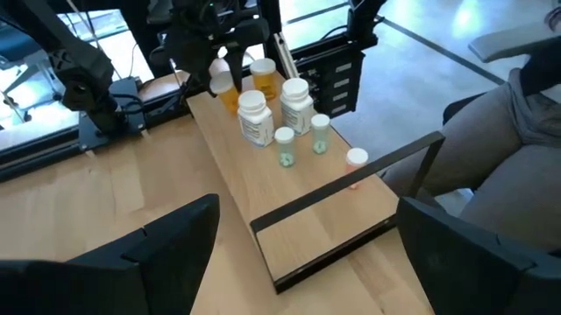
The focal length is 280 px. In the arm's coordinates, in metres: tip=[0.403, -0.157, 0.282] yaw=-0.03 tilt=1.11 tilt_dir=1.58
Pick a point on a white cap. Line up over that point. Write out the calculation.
White cap: at (357, 154)
Where the gripper would land: below the picture
Gap right in the picture ≈ 0.069 m
Gap up in the picture ≈ 0.190 m
Picture right, in the arm's axes = (cos(yaw), sin(yaw)) = (cos(-0.03), sin(-0.03)) = (1.000, -0.030)
Picture up, in the arm's axes = (-sin(yaw), cos(yaw)) = (0.030, 1.000)
Move = gap right × picture right + gap up × picture up = 0.069 × (1.000, -0.030) + 0.190 × (0.030, 1.000) = (0.075, 0.188) m
Target = tip + move = (0.403, -0.157) + (0.075, 0.188) = (0.478, 0.031) m
Distance to move = √(0.075² + 0.188²) = 0.202 m
Lined up already (within 0.02 m)? 0.202 ≥ 0.02, so no
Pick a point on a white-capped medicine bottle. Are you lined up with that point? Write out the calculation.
White-capped medicine bottle: at (285, 132)
Where the gripper would land: below the picture
Gap right in the picture ≈ -0.020 m
Gap up in the picture ≈ 0.239 m
Picture right, in the arm's axes = (cos(yaw), sin(yaw)) = (cos(-0.03), sin(-0.03)) = (1.000, -0.030)
Picture up, in the arm's axes = (-sin(yaw), cos(yaw)) = (0.030, 1.000)
Move = gap right × picture right + gap up × picture up = -0.020 × (1.000, -0.030) + 0.239 × (0.030, 1.000) = (-0.013, 0.240) m
Target = tip + move = (0.403, -0.157) + (-0.013, 0.240) = (0.390, 0.083) m
Distance to move = √((-0.013)² + 0.240²) = 0.240 m
Lined up (within 0.02 m)? 0.240 ≥ 0.02, so no
